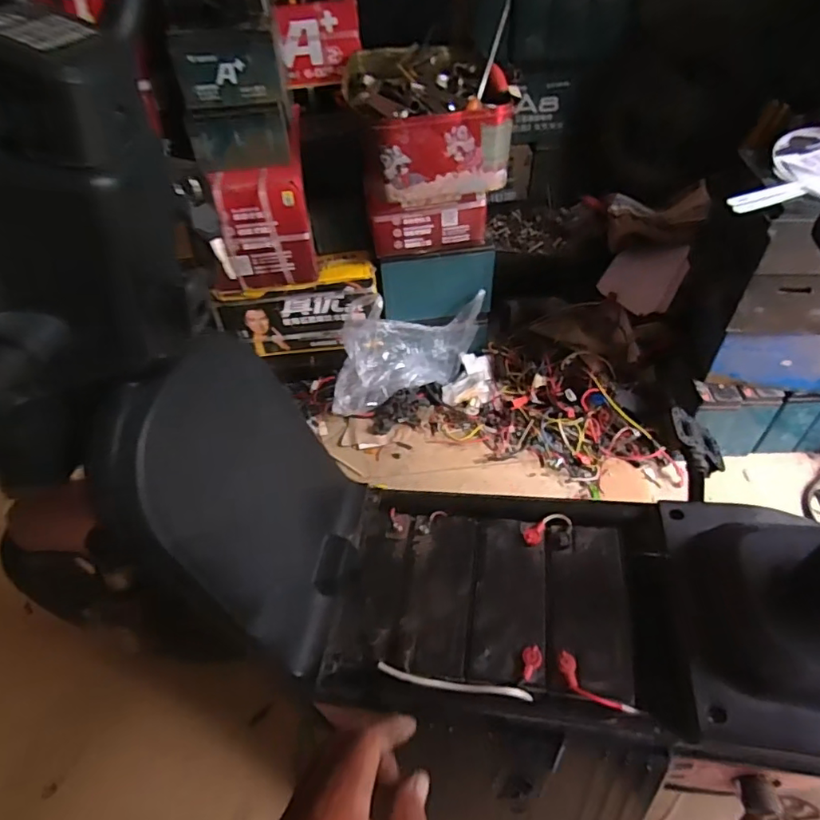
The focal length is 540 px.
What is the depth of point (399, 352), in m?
1.035
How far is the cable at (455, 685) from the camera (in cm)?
50.9
